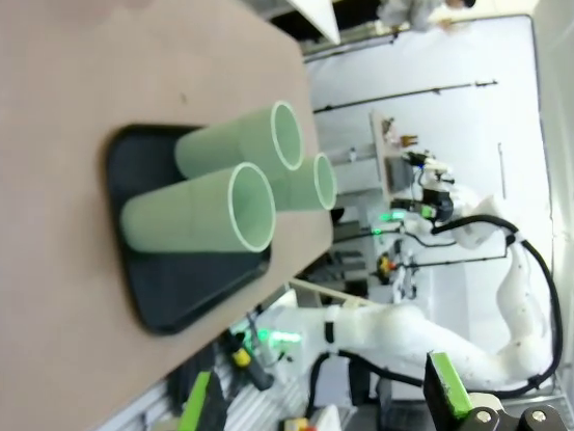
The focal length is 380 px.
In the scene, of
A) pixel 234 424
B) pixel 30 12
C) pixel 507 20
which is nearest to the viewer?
pixel 30 12

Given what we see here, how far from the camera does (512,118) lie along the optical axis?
237.2 centimetres

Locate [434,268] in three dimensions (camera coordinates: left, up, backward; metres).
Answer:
(-1.018, -0.360, -2.463)

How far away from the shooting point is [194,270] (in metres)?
0.518

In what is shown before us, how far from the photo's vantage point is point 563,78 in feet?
8.734

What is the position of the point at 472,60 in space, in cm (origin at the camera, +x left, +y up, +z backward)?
(-130.5, 110.8, -230.4)

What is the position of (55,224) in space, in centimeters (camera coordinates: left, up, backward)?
(23.0, -0.7, -32.8)

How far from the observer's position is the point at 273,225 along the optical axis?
1.309 ft

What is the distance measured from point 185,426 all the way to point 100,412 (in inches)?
12.83

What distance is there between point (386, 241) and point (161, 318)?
204.4cm

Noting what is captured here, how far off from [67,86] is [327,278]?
7.408 feet

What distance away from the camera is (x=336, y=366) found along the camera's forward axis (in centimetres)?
232.5

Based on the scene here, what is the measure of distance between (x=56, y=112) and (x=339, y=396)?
2433 millimetres

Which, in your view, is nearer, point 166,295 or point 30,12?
point 30,12

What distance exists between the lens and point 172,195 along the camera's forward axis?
37.1 centimetres

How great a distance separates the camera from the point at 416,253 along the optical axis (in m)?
2.571

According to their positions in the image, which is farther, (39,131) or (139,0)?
(139,0)

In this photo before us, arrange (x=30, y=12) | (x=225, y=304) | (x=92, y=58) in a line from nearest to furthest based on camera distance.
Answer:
(x=30, y=12) → (x=92, y=58) → (x=225, y=304)

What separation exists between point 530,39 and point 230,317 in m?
2.803

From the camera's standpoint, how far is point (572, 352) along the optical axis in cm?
309.4

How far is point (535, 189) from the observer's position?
249.0cm

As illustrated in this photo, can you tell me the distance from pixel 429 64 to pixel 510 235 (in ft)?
6.370

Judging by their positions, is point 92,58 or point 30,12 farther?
point 92,58
